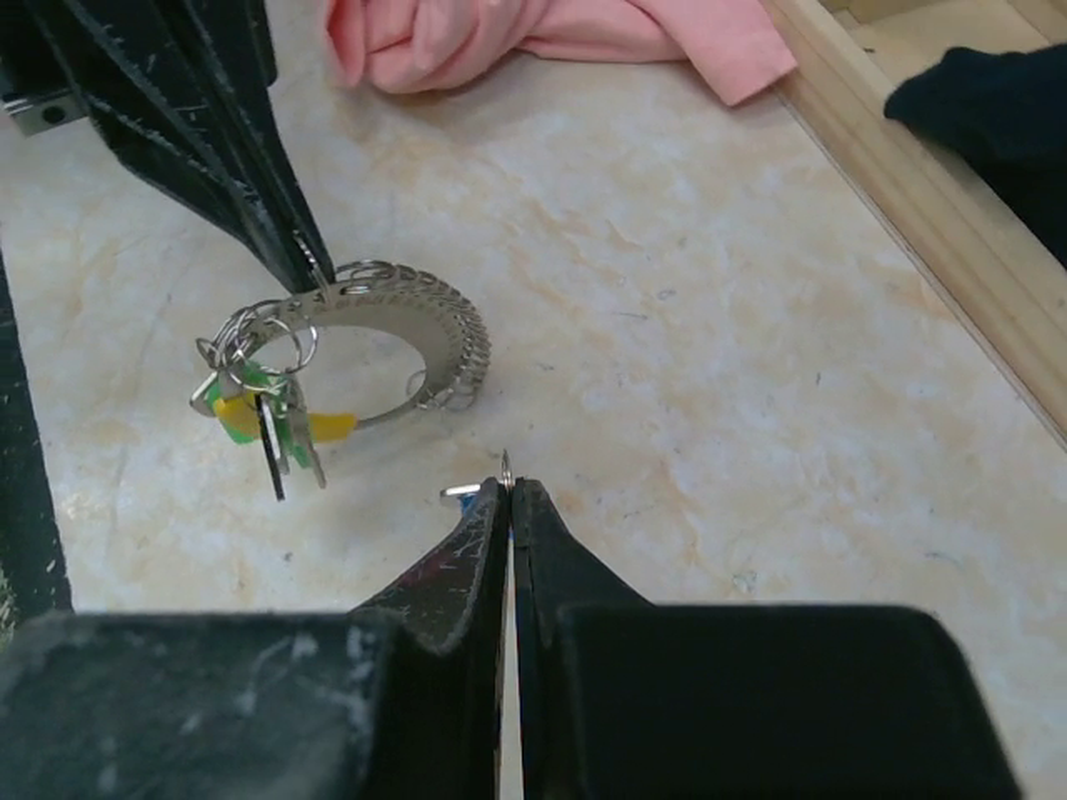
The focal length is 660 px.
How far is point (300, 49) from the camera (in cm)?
40.8
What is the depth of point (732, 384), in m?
0.335
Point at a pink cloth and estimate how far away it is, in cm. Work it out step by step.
Location: (405, 45)
Opposite edges: (334, 52), (789, 52)
Apparent size = 789 - 334 = 455 px
Physical size ≈ 27.0 cm
Depth = focal length * physical size / apparent size = 660 * 27.0 / 455 = 39.2 cm
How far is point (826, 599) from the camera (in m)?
0.294
